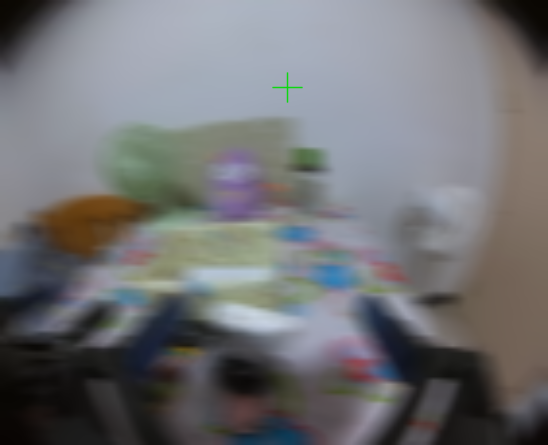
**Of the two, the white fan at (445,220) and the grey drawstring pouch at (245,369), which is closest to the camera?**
the grey drawstring pouch

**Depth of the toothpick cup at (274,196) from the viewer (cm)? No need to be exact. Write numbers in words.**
sixty-three centimetres

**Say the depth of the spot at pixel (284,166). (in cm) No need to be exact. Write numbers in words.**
sixty-seven centimetres

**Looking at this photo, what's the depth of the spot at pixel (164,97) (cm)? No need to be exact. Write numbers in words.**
fifty-four centimetres

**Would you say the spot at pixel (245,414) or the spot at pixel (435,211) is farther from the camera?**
the spot at pixel (435,211)

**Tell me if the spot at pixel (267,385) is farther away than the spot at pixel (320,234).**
no

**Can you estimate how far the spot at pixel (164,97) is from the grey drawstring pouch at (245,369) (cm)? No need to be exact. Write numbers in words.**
seventy-seven centimetres

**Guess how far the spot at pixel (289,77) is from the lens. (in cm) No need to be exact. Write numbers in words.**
fifty-two centimetres

